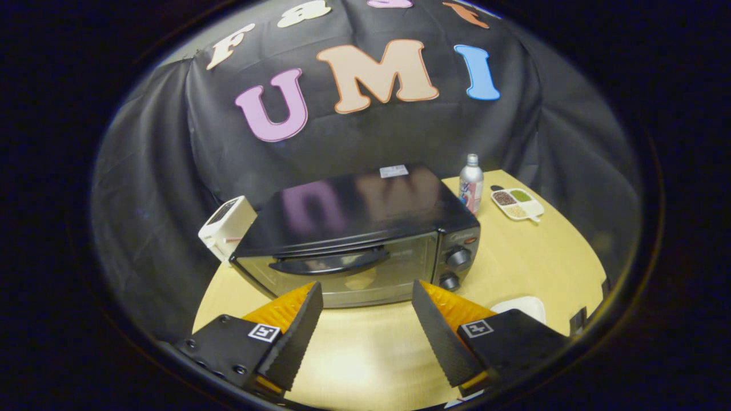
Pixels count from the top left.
> I want to know how far the silver bottle near (x=471, y=182) is from the camera.
roughly 40.1 cm
> Is the spot at pixel (x=244, y=273) further back in the scene than the white divided tray near (x=517, y=204)? Write 1 for yes and 0 for no.
0
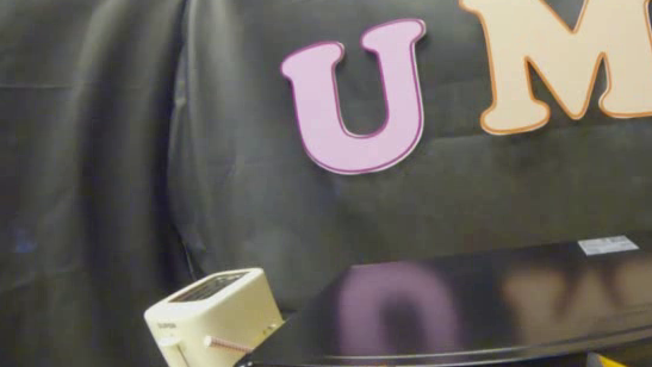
> I want to know how far the black toaster oven near (x=516, y=294) is from the camera.
roughly 22.5 cm
> Is the spot at pixel (x=448, y=53) further back in the scene than the spot at pixel (x=314, y=95)? Write 1 for yes and 0 for no.
0
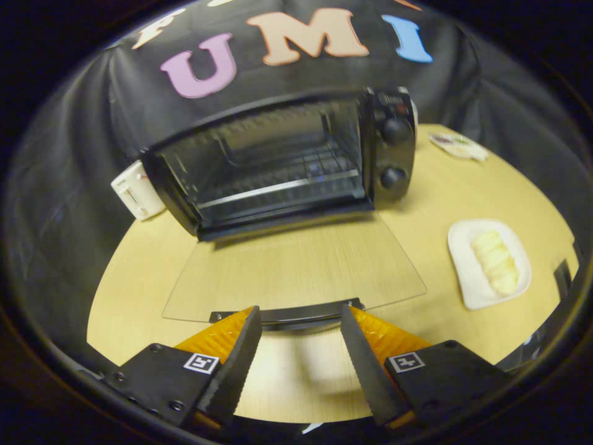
> I want to know how far the white plate near (x=465, y=271) is from the camera.
roughly 17.5 cm
> Is the spot at pixel (x=364, y=130) further back in the scene than the spot at pixel (x=348, y=264)? Write 1 for yes and 0 for no.
0
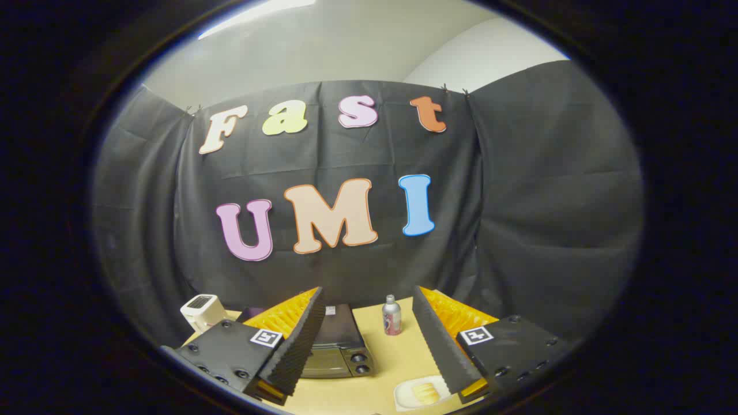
> I want to know how far the toaster oven near (x=337, y=345) is from the camera.
roughly 30.0 cm
> Is the tan tabletop near (x=398, y=351) further back in the scene than the spot at pixel (x=373, y=226)? Write 1 for yes and 0 for no.
0
